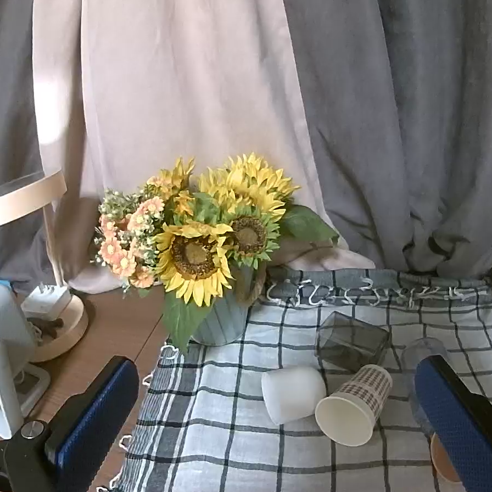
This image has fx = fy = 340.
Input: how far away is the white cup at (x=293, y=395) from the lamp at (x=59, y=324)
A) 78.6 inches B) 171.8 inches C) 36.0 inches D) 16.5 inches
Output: D
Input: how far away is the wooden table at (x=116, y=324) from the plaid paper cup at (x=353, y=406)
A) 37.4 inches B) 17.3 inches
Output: B
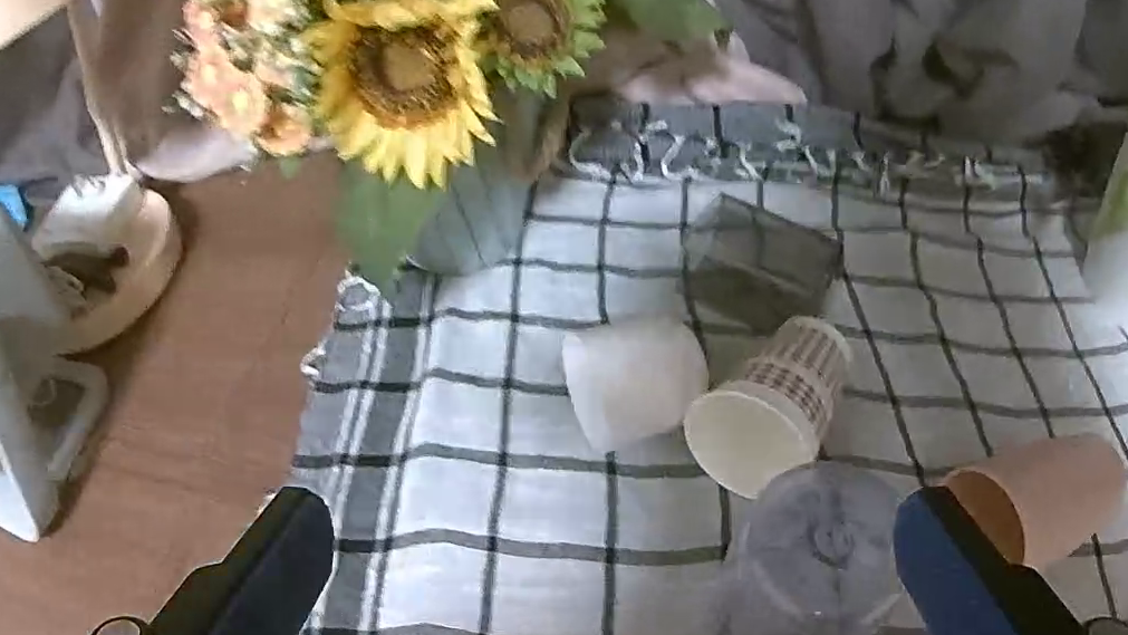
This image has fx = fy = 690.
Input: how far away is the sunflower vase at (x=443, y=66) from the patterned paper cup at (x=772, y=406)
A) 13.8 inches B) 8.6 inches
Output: B
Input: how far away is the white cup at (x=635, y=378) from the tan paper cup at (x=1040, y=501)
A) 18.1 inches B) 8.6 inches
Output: B
